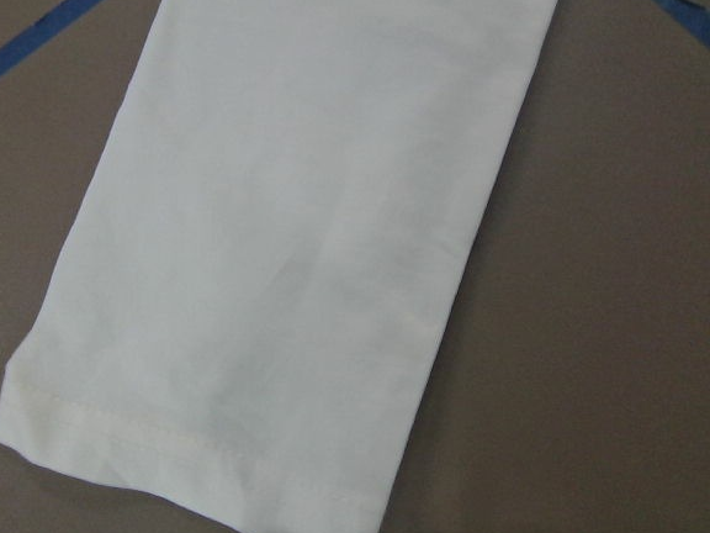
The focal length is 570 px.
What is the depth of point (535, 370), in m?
0.16
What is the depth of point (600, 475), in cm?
15.2
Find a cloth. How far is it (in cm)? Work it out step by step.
Location: (223, 358)
Edges: (106, 146), (462, 266)
Size in pixels = √((462 − 106)² + (266 − 146)²) = 376 px
Physical size ≈ 12.0 cm
Distance from the camera = focal length × physical size / size in pixels = 570 × 12.0 / 376 = 18.2 cm
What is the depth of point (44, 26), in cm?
20.2
